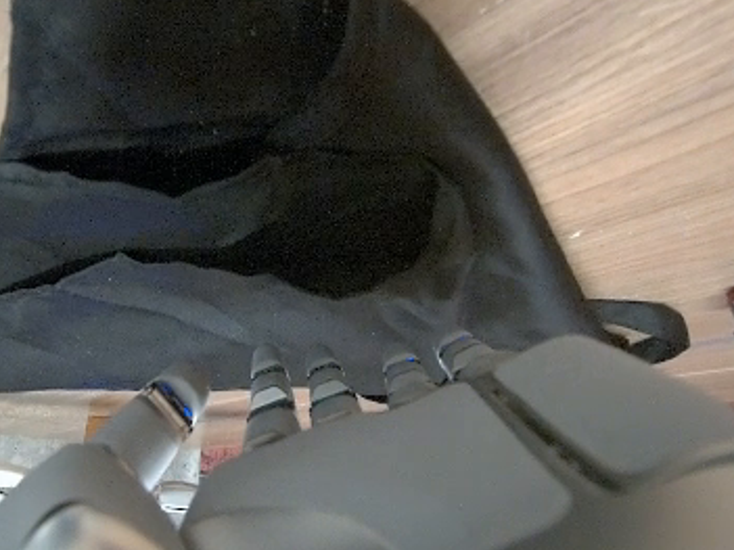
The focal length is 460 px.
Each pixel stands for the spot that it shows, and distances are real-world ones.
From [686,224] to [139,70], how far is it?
23.1cm

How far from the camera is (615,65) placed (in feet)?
0.498

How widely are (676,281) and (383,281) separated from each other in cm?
17.1

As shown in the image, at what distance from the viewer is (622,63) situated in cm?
15.2

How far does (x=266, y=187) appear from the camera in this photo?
165mm

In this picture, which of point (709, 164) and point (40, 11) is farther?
point (709, 164)

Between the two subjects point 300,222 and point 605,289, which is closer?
point 300,222

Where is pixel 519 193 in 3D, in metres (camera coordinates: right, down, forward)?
(0.053, -0.027, 0.188)

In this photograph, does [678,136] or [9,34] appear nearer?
[9,34]

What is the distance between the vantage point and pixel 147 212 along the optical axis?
17.3 cm

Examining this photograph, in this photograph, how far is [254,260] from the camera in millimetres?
202

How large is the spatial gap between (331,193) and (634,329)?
0.240 m

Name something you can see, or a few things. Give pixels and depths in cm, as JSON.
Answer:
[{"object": "apron", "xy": [218, 182], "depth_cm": 16.2}]

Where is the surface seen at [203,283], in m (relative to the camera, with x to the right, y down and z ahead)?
(-0.077, 0.004, 0.207)

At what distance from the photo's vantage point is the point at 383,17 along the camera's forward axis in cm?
12.3

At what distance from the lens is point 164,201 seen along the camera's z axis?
16.9 cm

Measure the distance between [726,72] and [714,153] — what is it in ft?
0.135

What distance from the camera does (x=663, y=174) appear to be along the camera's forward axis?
0.663 ft
